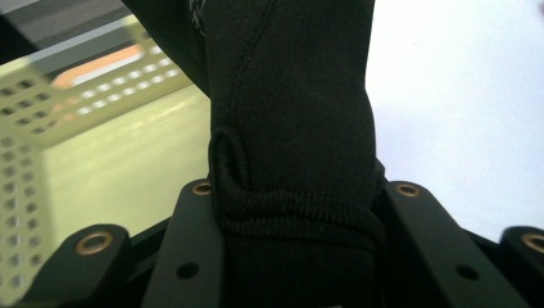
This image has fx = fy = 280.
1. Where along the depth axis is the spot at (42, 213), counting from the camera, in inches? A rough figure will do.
Maybe 9 inches.
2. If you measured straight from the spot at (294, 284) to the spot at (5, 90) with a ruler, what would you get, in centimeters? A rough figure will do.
Around 28 centimeters, point to point.
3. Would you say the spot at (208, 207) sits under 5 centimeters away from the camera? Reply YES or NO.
NO
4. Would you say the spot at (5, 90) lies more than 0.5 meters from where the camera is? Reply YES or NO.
NO
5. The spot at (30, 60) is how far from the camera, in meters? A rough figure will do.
0.21 meters, roughly.
